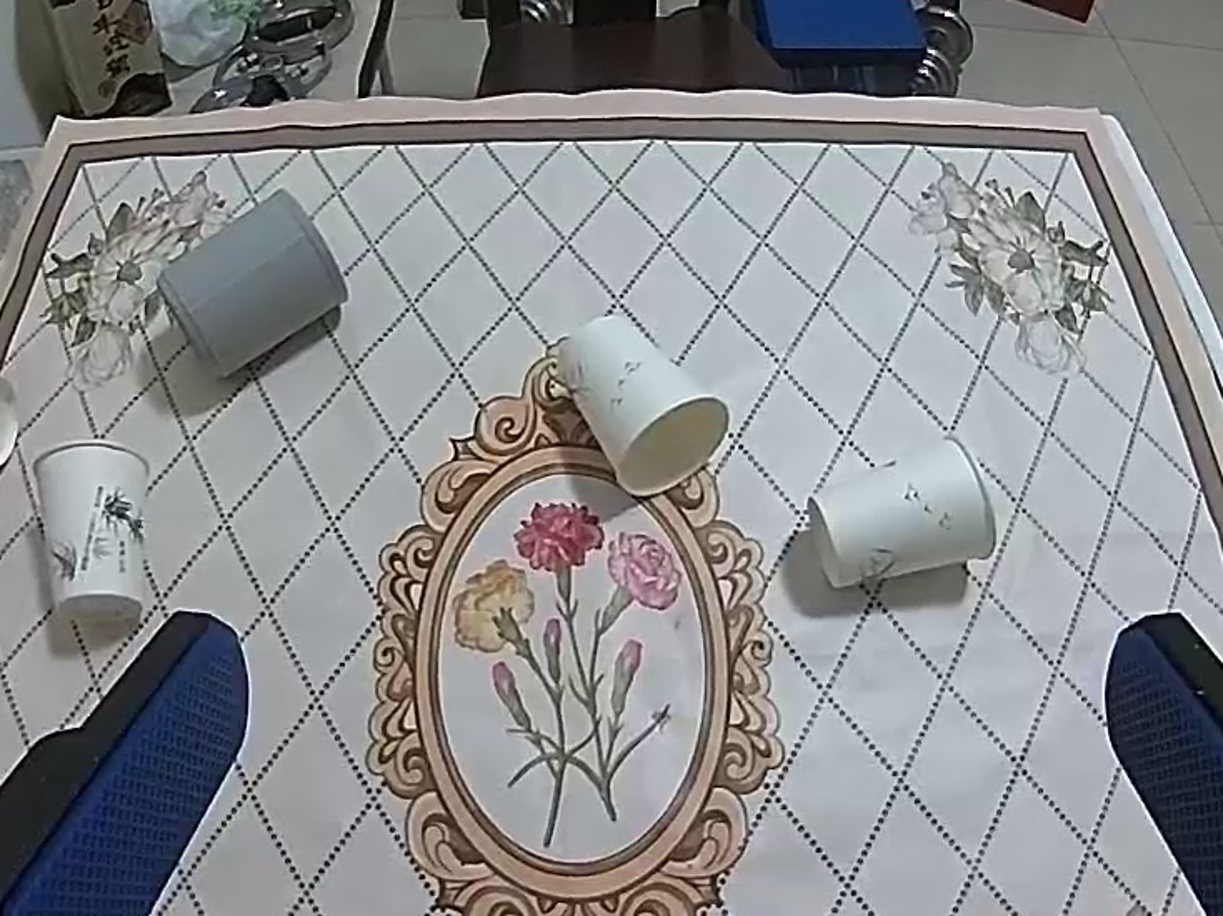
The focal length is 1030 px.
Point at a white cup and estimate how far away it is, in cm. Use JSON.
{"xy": [652, 417], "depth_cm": 55.1}
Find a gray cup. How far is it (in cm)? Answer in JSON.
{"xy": [245, 288], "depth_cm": 58.9}
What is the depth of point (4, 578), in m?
0.528
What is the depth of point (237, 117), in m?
0.779
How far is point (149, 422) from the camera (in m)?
0.604
